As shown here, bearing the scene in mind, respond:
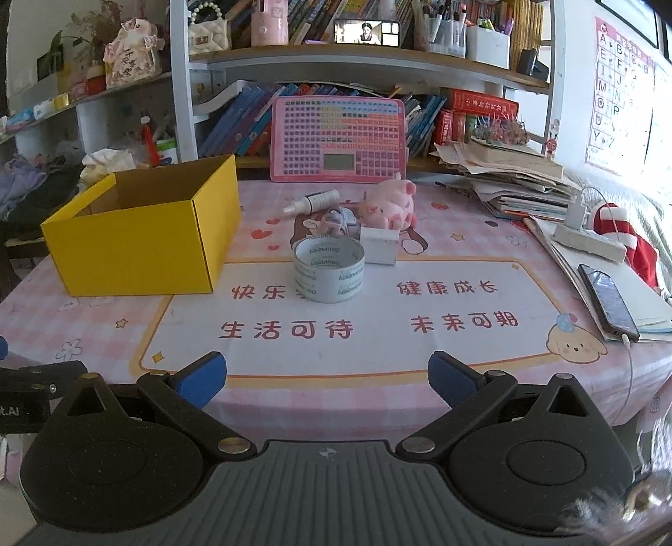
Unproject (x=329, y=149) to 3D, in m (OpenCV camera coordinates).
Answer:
(0.009, -0.306, 0.693)

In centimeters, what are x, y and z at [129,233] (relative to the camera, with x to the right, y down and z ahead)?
(-21.9, -5.2, 30.0)

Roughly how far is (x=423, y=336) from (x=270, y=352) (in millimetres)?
155

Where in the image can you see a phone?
(609, 300)

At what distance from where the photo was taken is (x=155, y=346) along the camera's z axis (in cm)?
29.0

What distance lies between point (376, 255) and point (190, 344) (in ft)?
0.836

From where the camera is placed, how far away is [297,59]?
2.203 ft

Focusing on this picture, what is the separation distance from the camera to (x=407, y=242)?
47.2cm

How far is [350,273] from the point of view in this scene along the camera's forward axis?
336mm

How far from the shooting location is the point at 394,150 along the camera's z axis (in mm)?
692

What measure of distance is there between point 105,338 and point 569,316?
1.904ft

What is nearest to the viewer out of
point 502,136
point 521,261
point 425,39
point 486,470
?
point 486,470

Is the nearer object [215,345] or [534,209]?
[215,345]

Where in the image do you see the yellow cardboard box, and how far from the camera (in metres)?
(139,239), 0.306 metres

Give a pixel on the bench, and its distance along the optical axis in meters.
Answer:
[420,348], 0.295 meters

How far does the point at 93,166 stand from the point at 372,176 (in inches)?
26.51

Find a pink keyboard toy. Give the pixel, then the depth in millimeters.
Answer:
[338, 138], 687 millimeters

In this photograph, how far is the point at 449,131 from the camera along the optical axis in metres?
0.760

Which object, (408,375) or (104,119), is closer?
(408,375)

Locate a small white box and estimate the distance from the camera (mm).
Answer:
(379, 245), 401 mm

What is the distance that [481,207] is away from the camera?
61.5 cm

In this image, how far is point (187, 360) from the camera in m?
0.278

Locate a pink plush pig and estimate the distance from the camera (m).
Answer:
(389, 206), 0.457 m
